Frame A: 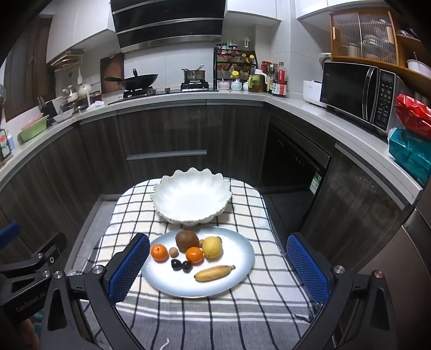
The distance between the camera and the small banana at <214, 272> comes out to 0.369 m.
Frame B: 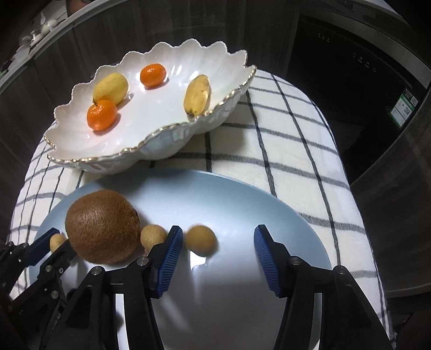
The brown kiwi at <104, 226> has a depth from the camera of 0.087 m.
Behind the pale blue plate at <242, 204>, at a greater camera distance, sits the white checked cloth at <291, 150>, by 0.048 m.
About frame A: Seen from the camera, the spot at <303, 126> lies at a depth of 0.612 m.
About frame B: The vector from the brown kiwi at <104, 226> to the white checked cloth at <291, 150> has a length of 0.195 m.
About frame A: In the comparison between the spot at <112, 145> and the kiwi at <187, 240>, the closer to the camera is the kiwi at <187, 240>.
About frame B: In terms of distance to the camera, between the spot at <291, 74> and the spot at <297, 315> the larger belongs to the spot at <291, 74>.
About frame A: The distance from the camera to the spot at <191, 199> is 0.630 m.
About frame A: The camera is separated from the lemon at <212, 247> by 0.407 m.
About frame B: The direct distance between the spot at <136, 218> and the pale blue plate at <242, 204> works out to 0.082 m.
